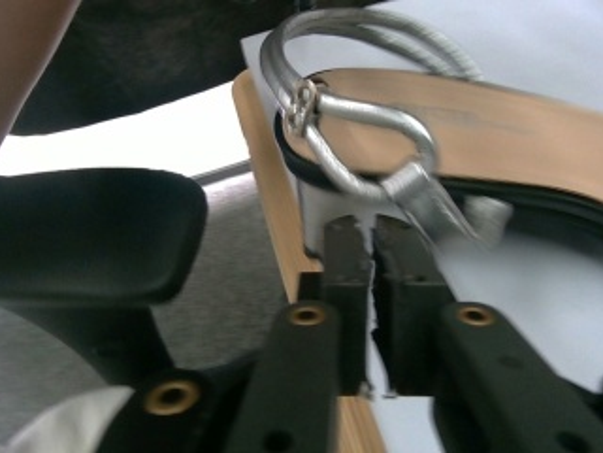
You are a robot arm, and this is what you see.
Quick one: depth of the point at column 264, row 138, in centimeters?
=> 22.1 cm
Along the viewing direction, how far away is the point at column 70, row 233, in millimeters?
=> 253 mm
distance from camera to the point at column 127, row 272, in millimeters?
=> 234 mm
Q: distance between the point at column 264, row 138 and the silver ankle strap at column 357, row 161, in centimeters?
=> 13.5 cm
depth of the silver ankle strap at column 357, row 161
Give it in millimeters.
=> 94 mm
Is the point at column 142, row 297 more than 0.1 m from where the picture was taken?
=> yes
